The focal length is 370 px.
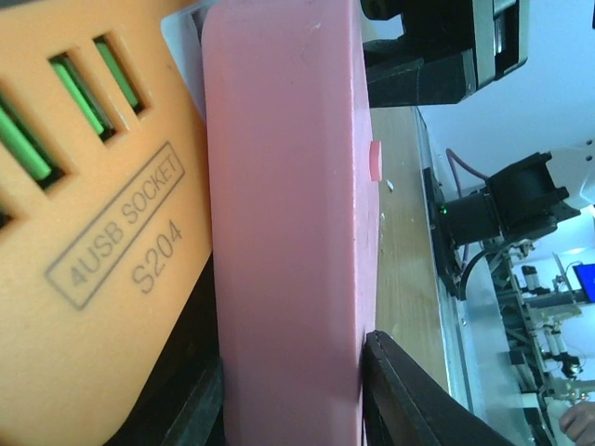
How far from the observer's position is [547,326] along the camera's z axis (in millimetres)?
2878

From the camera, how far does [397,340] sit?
0.805 ft

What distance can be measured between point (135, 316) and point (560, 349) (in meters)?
3.65

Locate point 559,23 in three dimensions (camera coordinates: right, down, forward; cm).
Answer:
(41.4, -32.0, 56.9)

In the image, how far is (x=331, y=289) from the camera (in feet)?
0.24

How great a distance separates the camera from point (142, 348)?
63 millimetres

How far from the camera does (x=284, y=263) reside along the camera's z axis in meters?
0.08

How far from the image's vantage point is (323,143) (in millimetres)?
71

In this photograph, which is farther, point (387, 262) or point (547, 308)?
point (547, 308)

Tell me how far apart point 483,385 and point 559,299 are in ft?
10.15

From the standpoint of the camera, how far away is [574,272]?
3.15 m

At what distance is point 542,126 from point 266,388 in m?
0.83

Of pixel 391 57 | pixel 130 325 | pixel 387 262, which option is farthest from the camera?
pixel 387 262

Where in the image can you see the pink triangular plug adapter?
(279, 186)

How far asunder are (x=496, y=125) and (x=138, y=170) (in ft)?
2.63

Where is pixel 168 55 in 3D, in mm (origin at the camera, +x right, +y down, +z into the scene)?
(-26, -35, 73)

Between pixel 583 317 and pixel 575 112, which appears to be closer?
pixel 575 112

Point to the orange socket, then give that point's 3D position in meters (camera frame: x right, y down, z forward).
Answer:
[93,242], at (-0.031, 0.002, 0.056)

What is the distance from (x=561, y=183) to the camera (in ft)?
1.28
